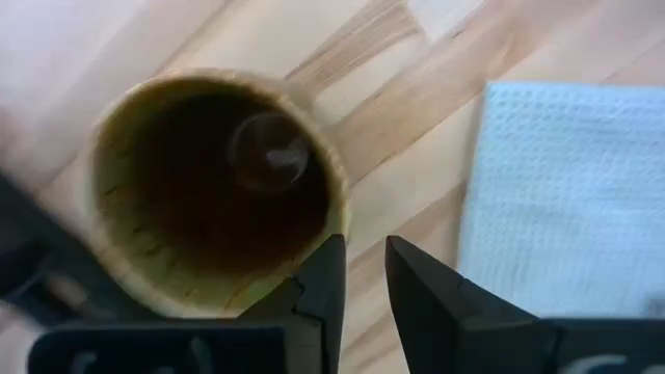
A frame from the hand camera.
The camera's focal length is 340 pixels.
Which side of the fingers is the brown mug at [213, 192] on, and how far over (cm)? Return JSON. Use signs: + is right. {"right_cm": -8.4}
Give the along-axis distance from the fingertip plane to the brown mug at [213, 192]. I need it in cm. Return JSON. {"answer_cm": 9.3}
